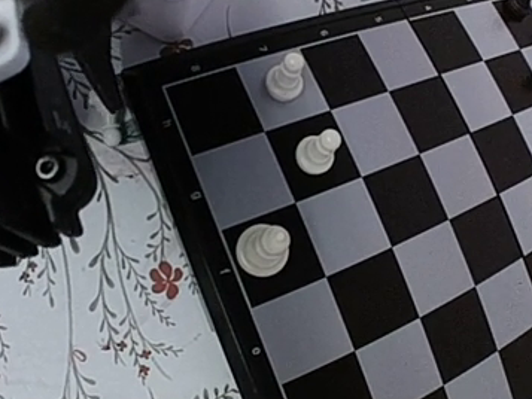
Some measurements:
<question>Please determine how far apart the white pawn at pixel (261, 246) and the board at pixel (450, 331) are.</question>
<answer>about 91 millimeters</answer>
<question>Before I do anything, I need to know how wide the white pawn at pixel (261, 246) is.</question>
<answer>about 19 millimeters</answer>
<question>Estimate depth: the white pawn at pixel (261, 246).</question>
<answer>about 181 millimeters</answer>
<question>i need the depth for the board at pixel (450, 331)</question>
<answer>about 186 millimeters</answer>
